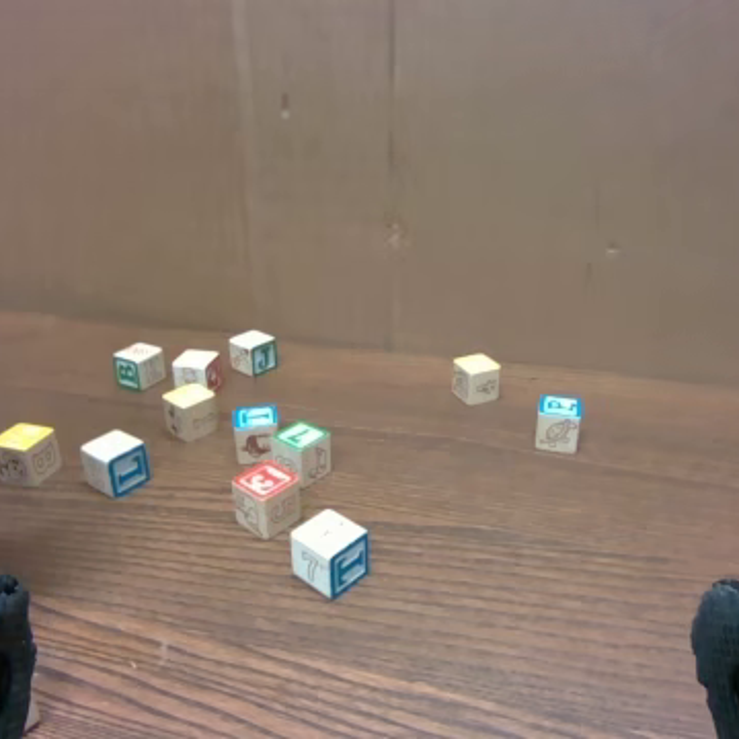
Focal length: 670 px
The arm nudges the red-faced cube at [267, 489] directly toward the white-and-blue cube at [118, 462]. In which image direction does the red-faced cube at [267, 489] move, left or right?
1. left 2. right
1
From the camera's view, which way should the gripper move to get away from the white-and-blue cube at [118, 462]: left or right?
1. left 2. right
2
